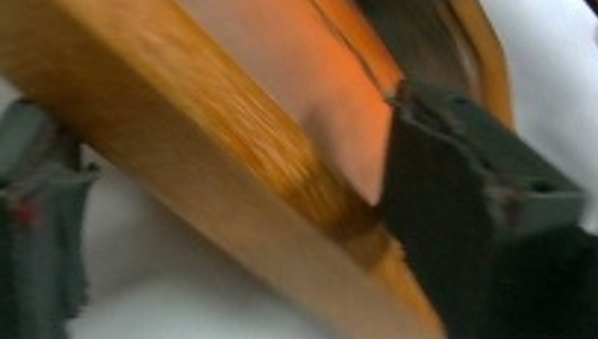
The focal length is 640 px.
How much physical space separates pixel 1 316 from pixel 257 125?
43mm

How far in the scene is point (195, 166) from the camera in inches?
3.95

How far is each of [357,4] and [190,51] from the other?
0.332 feet

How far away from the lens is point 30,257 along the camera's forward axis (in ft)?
0.230

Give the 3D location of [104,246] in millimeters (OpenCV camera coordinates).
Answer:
(-44, 17, 141)

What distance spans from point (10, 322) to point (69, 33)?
4.1cm

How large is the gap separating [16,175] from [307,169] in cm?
4.5

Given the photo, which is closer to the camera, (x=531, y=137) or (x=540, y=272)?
(x=540, y=272)

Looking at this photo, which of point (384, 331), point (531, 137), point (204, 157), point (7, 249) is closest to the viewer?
point (7, 249)

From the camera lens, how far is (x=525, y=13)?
295mm

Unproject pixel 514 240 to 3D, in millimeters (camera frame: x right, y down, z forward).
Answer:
(24, 8, 79)

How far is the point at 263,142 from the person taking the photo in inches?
3.68

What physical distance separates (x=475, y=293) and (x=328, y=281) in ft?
0.112

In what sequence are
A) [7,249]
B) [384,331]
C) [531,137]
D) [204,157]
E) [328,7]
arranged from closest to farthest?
1. [7,249]
2. [204,157]
3. [384,331]
4. [328,7]
5. [531,137]

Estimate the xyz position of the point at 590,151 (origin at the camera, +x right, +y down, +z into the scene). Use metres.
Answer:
(0.113, -0.008, 0.278)

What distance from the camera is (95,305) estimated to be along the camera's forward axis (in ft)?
0.443

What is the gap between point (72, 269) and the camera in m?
0.085

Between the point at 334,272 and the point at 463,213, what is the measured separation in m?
0.031

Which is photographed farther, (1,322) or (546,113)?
(546,113)

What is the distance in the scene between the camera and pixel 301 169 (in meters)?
0.099

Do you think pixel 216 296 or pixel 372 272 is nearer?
pixel 372 272

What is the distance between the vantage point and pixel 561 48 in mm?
300

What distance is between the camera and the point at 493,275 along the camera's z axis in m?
0.081
